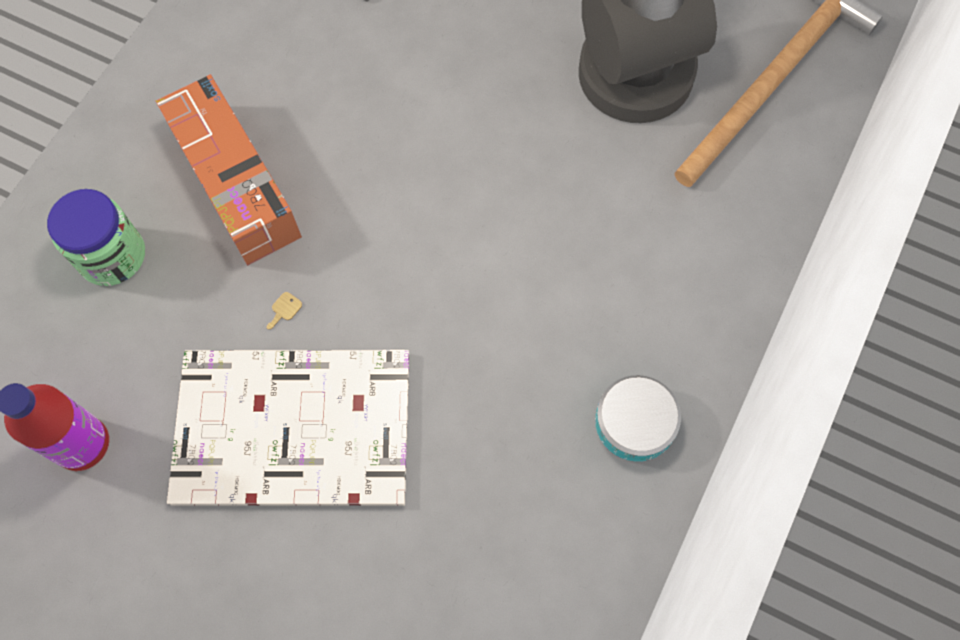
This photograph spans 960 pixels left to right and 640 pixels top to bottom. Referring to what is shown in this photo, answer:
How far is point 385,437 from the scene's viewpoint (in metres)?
1.039

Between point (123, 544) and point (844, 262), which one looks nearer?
point (844, 262)

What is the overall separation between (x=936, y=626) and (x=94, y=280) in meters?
1.456

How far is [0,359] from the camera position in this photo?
1087mm

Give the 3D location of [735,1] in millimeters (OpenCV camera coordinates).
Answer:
(318, -396, 1248)

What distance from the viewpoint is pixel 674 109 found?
117.9 cm

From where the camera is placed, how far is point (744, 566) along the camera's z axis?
24.87 inches

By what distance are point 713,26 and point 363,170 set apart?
0.421 m

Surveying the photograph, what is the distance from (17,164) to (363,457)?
1.388 metres

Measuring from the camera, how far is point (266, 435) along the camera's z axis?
104.1cm

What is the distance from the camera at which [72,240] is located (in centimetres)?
103.3

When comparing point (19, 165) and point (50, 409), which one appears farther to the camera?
point (19, 165)

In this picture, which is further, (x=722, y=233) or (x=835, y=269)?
(x=722, y=233)

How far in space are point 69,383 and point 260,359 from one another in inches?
8.17

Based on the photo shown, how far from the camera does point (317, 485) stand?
1.021m

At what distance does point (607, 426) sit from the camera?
3.337 feet

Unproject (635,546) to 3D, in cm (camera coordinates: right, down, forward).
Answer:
(15.6, 22.7, 100.8)

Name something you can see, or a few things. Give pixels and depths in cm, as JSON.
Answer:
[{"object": "key", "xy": [285, 308], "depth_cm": 110.2}, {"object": "book", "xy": [291, 428], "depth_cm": 104.3}]
